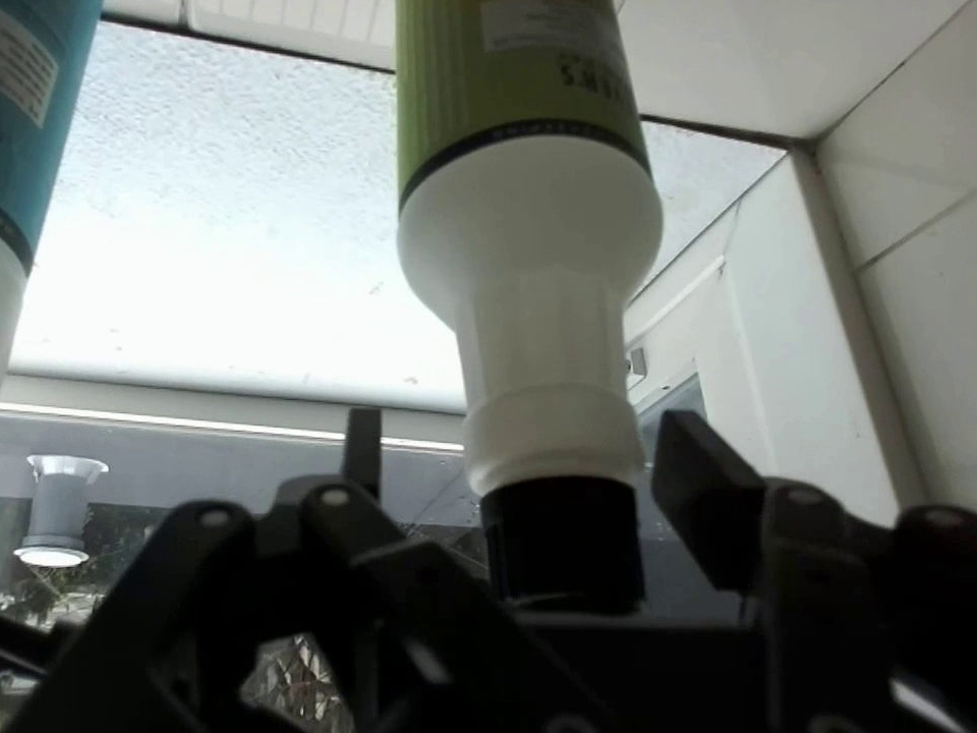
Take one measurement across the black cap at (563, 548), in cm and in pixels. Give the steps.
Actual size ~ 3.0 cm
Endpoints: (488, 555), (639, 541)
Apparent size = sqrt((639 - 488)**2 + (555 - 541)**2) = 152 px
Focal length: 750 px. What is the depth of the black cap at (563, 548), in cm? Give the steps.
Depth = focal length * actual size / apparent size = 750 * 3.0 / 152 = 14.8 cm
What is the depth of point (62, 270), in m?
0.413
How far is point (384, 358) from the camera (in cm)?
51.2
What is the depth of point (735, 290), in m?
0.363
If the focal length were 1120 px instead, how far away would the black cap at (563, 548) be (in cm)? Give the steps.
Depth = focal length * actual size / apparent size = 1120 * 3.0 / 152 = 22.1 cm
